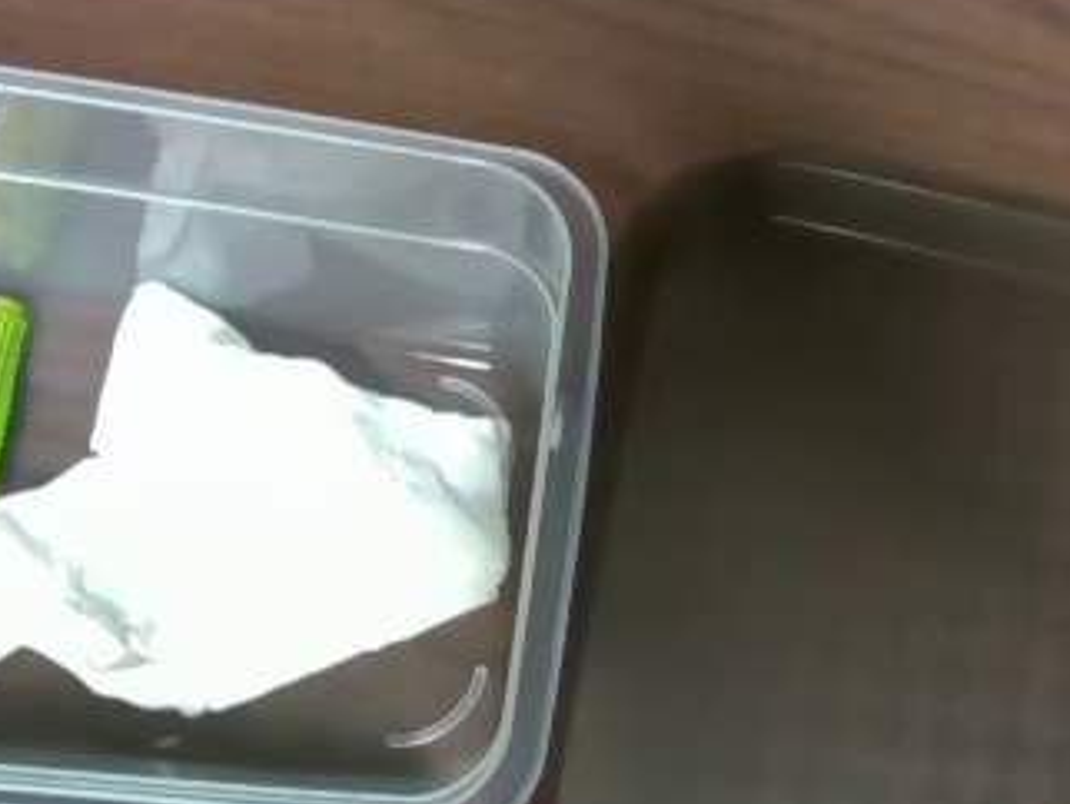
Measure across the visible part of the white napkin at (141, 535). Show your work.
Actual size ≈ 10.3 cm
Edge pixels: (121, 698), (172, 289)
Size in the image = √((172 - 121)² + (698 - 289)²) = 412 px
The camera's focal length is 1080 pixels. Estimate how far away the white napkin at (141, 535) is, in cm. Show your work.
Distance from the camera = focal length × actual size / size in the image = 1080 × 10.3 / 412 = 27.0 cm
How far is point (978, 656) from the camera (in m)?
0.300
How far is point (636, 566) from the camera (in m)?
0.293
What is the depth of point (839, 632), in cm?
29.6
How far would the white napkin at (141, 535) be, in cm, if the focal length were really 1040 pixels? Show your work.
Distance from the camera = focal length × actual size / size in the image = 1040 × 10.3 / 412 = 26.0 cm
